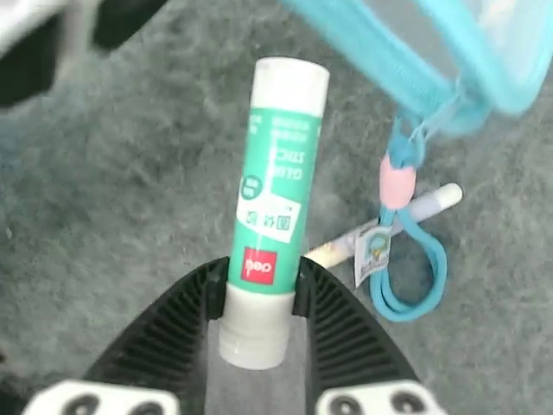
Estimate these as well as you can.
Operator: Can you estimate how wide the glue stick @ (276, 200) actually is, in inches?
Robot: 0.8 in
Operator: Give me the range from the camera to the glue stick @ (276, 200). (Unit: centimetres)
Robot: 11.2 cm
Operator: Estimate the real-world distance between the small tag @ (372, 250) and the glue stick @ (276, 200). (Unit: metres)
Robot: 0.122 m
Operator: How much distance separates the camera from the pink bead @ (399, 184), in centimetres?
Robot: 18.9 cm
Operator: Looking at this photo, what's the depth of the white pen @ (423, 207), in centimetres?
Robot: 21.7 cm
